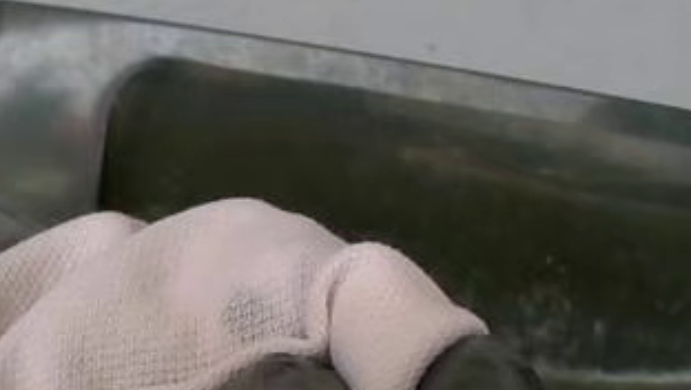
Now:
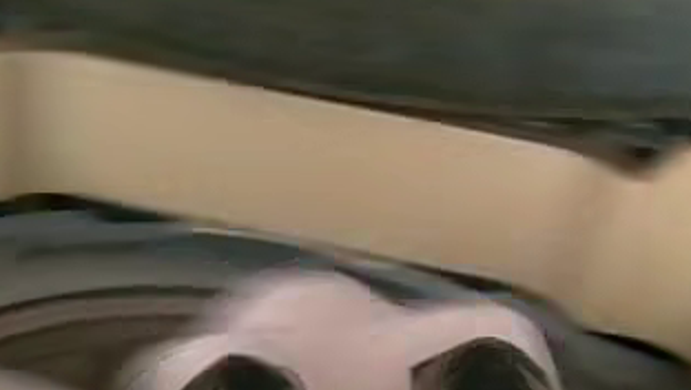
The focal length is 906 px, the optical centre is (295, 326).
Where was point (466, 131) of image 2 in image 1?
out of view
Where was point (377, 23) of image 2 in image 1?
out of view
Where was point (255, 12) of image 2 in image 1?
out of view
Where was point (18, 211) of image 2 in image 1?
out of view
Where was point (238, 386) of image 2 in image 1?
on the gripper
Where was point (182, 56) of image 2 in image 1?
out of view
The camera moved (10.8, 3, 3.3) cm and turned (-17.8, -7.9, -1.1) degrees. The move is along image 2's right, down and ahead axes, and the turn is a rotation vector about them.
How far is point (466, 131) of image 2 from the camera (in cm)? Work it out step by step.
Same point in image 1: out of view, so can't triangulate
Estimated depth ≈ 33.7 cm
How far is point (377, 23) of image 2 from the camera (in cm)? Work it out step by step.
Same point in image 1: out of view, so can't triangulate
Estimated depth ≈ 33.1 cm
